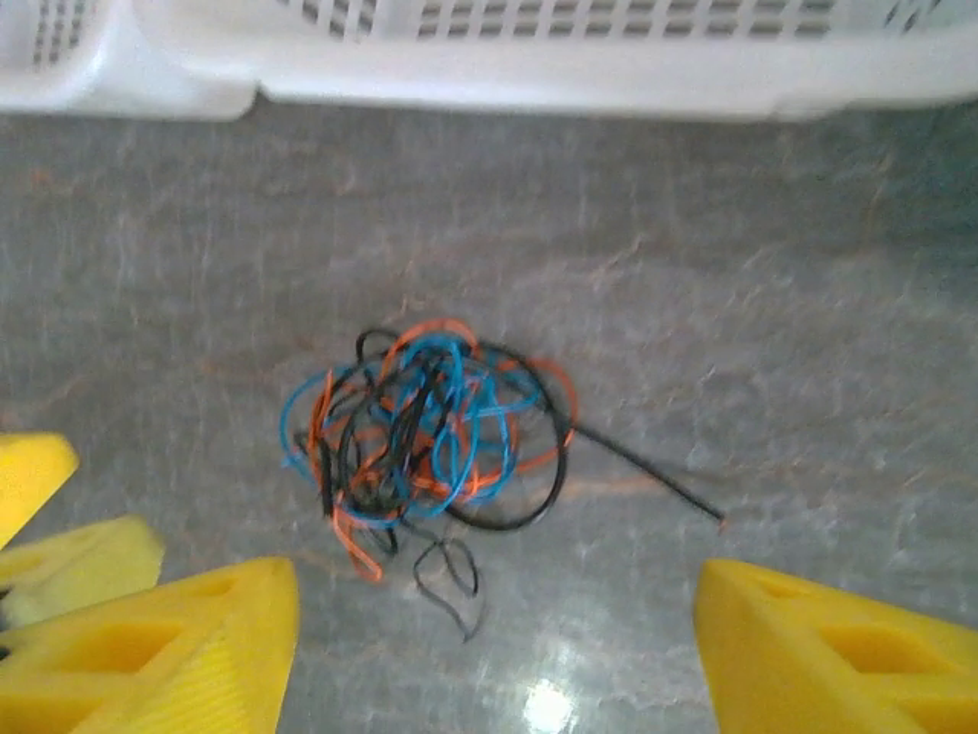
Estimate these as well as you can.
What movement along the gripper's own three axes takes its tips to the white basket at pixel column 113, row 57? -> left by 131 mm, up by 78 mm and forward by 159 mm
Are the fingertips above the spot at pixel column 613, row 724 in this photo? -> yes
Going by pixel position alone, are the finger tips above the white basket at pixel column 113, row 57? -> no
